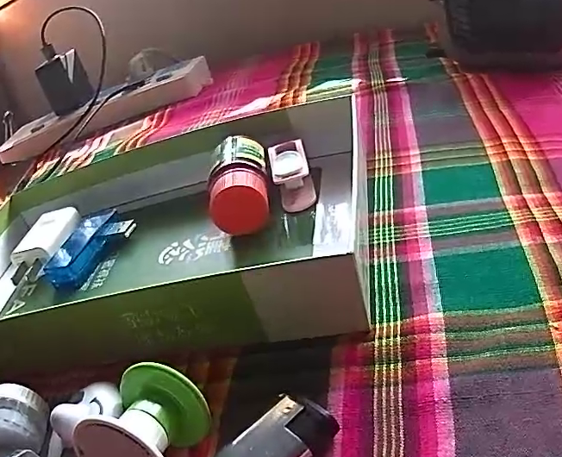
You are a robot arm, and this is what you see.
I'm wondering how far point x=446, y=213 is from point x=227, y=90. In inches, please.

My estimate is 12.6 inches.

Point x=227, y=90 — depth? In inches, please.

I'd estimate 19.6 inches.

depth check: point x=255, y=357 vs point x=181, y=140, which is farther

The farther one is point x=181, y=140.

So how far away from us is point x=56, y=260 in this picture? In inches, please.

Roughly 10.6 inches.

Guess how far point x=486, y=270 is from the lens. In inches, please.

Point x=486, y=270 sits about 7.6 inches away.

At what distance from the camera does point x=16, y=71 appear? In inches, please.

About 28.2 inches.

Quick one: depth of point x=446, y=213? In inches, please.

That's 9.2 inches.

